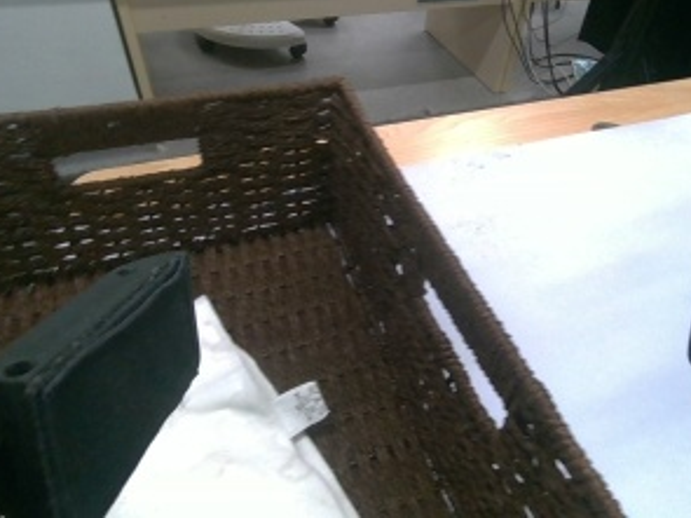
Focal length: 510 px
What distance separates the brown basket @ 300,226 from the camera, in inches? 15.1 in.
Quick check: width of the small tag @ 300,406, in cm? It's about 2.4 cm across.
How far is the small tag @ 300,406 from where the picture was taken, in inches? Its depth is about 10.4 in.
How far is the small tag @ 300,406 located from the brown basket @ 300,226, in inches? Close to 6.1 in.
